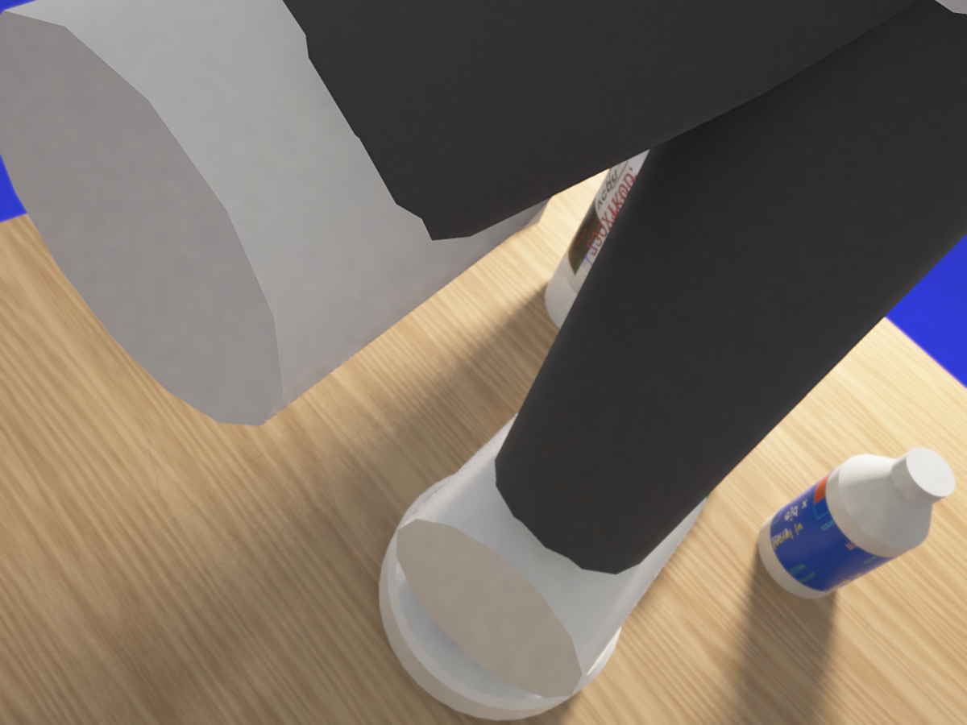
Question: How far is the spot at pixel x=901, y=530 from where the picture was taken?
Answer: 46.2 cm

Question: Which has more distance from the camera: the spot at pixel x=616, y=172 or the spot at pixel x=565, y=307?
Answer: the spot at pixel x=565, y=307

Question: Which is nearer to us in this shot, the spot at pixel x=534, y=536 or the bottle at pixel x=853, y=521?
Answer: the spot at pixel x=534, y=536

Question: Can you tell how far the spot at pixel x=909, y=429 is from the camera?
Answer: 64.9 cm

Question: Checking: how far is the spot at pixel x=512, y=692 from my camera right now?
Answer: 41.7 cm

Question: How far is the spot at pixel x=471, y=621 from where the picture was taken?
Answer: 37.8 cm

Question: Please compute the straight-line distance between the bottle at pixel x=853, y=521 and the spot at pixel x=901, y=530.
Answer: 2.5 cm

